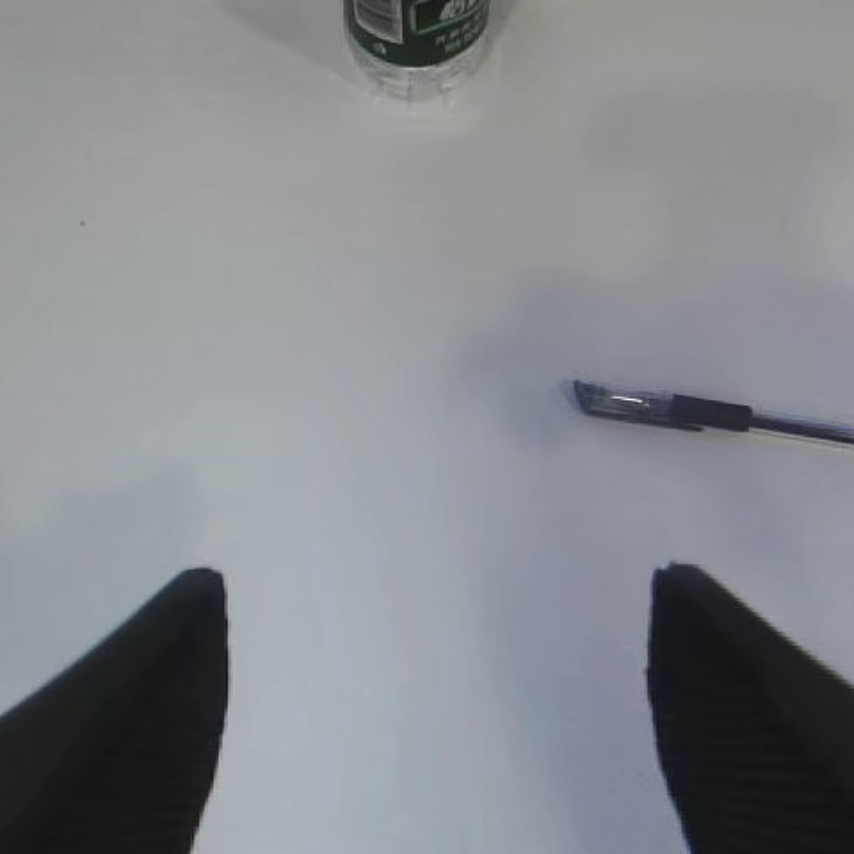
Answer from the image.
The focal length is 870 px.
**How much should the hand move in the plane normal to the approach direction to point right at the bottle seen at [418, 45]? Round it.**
left: 1 centimeter, up: 8 centimeters

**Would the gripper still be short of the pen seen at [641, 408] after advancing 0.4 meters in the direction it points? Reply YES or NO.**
NO

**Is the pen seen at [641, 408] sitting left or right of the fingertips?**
right

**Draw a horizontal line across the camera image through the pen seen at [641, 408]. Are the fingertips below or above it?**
below

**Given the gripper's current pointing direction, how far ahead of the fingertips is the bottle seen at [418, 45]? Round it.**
approx. 27 centimeters

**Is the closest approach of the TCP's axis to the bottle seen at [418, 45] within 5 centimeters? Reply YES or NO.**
NO

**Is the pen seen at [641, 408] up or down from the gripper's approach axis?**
down

